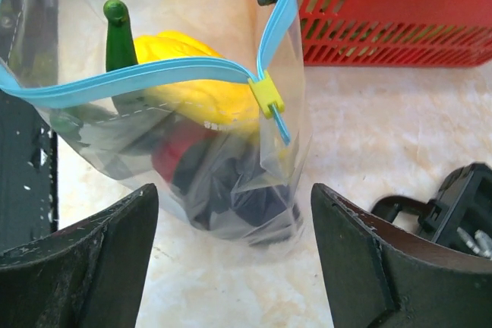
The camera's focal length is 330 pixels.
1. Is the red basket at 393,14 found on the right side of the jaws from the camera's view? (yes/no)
yes
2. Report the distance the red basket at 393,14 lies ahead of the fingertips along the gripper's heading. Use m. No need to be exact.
0.27
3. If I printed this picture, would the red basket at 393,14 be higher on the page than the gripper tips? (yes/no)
yes
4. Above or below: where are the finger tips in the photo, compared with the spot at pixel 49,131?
below
